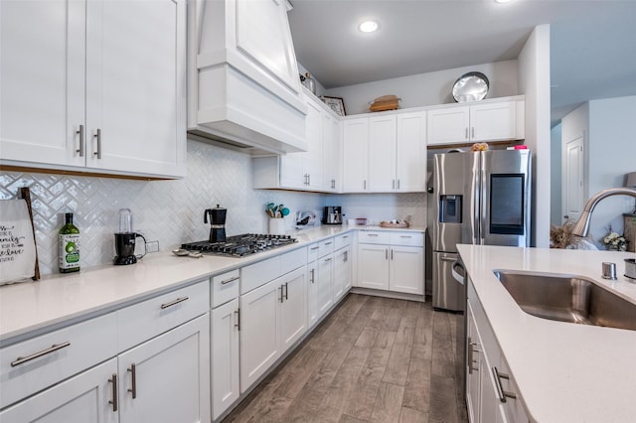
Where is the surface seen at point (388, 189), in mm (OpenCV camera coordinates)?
(927, -296, 3926)

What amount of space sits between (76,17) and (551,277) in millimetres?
2306

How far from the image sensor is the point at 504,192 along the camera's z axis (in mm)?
3033

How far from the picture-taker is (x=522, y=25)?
2898 mm

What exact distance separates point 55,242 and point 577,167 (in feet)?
24.8

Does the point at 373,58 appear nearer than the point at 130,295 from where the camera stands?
No

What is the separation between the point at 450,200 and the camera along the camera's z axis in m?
3.26

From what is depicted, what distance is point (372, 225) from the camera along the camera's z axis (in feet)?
13.9

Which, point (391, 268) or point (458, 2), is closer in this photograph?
point (458, 2)

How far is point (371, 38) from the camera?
10.2 feet

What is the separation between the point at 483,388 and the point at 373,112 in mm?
3554

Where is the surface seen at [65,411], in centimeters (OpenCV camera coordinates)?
(-78, 61, 91)

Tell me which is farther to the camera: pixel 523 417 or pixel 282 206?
pixel 282 206

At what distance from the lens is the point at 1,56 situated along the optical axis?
995 mm

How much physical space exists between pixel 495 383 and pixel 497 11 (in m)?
3.14

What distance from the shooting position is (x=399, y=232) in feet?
11.8

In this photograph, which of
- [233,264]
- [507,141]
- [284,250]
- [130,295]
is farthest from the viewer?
[507,141]

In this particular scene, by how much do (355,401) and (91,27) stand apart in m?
2.34

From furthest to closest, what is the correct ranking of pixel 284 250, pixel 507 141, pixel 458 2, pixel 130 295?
pixel 507 141 > pixel 458 2 > pixel 284 250 > pixel 130 295

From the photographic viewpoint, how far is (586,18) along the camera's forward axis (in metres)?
2.81

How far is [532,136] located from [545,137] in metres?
0.13

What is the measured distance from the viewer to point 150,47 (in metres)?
1.50

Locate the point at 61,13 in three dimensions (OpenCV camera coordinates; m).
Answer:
(-1.00, -0.77, 1.15)
